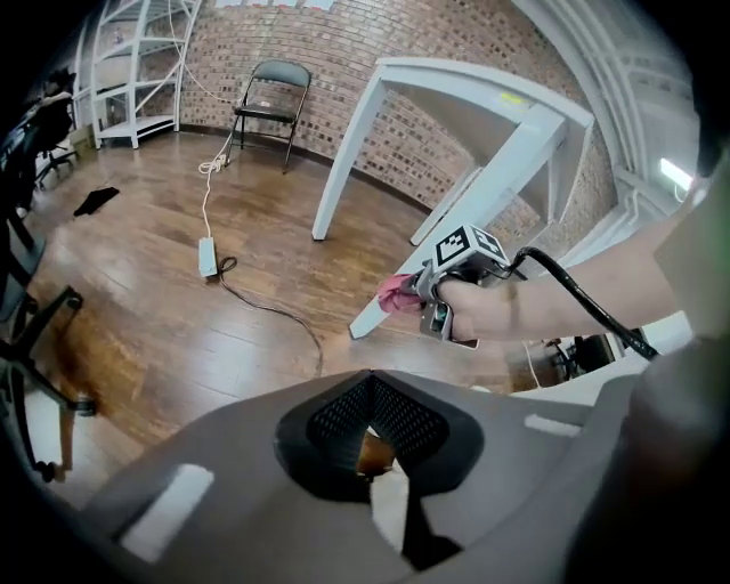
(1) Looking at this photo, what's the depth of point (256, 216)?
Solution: ~73.5 centimetres
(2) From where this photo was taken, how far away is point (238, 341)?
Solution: ~44.4 centimetres
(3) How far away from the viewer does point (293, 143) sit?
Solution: ~125.0 centimetres
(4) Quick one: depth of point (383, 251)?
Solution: ~102.7 centimetres
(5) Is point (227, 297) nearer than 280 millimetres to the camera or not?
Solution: no
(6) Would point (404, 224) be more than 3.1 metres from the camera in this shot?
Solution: no
